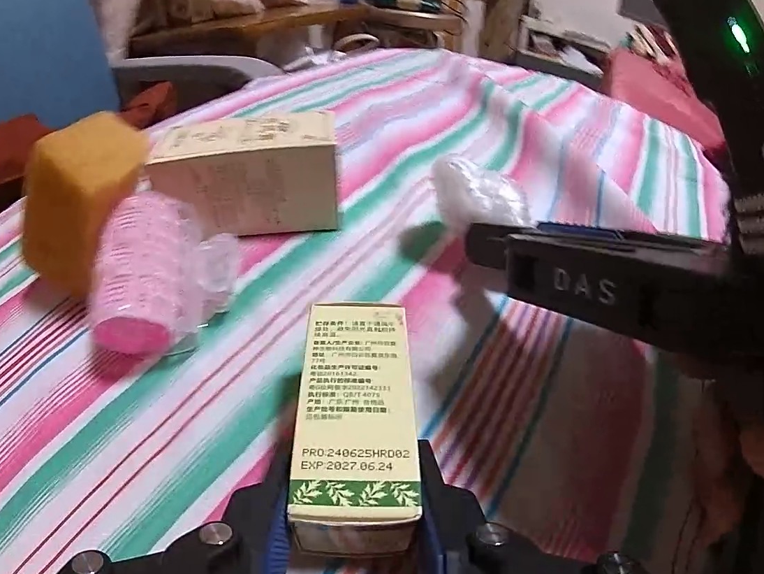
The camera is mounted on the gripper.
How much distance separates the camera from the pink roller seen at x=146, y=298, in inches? It's about 5.6 in away.
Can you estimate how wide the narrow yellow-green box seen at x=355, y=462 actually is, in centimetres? Just about 3.0 cm.
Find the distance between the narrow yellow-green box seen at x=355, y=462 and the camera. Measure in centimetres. 9.7 cm from the camera.
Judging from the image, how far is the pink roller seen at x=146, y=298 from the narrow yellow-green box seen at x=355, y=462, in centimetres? Best guess: 9.8 cm.
